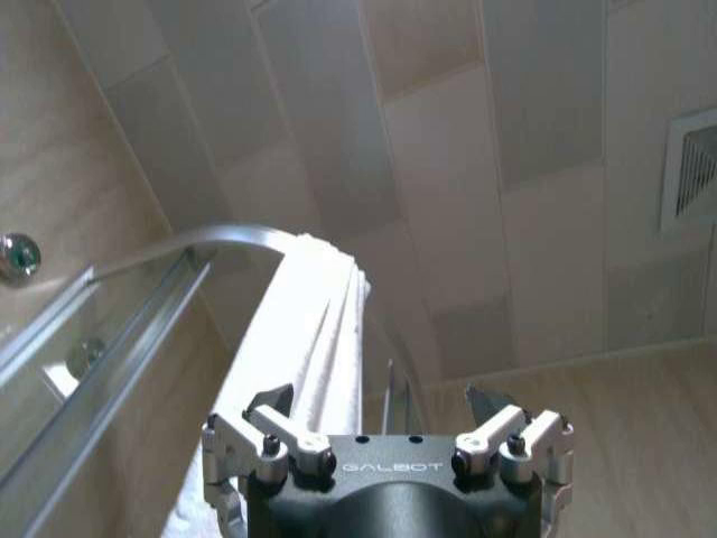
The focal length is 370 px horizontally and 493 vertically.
Seen from the camera, the spot at pixel 408,109 lies at a depth of one hundred ten centimetres.
Measured point to point, the spot at pixel 506,238 and the folded white towel at 303,337 are eighty-four centimetres apart.
The photo places the spot at pixel 525,177 at a depth of one hundred thirteen centimetres.
The depth of the spot at pixel 506,238 is one hundred twenty-three centimetres.
Checking the spot at pixel 408,43 against the folded white towel at 303,337, the one with less depth is the folded white towel at 303,337.
As far as I can tell, the spot at pixel 375,46 is one hundred three centimetres from the camera.
The spot at pixel 314,129 appears at a camera distance of one hundred sixteen centimetres.
